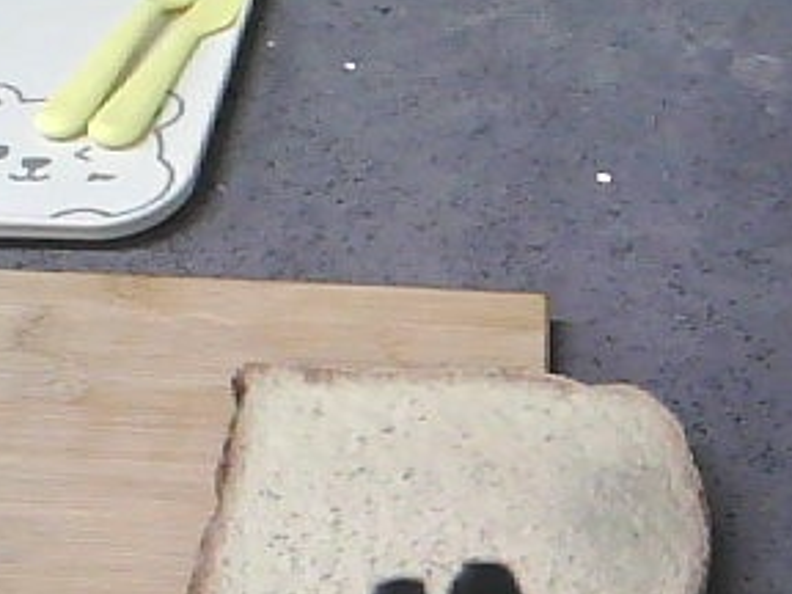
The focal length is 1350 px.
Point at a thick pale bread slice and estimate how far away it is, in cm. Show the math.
Pixel: (358, 479)
Opposite edges: (204, 537), (708, 537)
Apparent span = 708 - 204 = 504 px
Actual span ~ 13.7 cm
Distance from the camera = focal length * actual span / apparent span = 1350 * 13.7 / 504 = 36.7 cm
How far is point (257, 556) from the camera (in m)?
0.366
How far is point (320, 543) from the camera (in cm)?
36.9
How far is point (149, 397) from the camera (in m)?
0.433
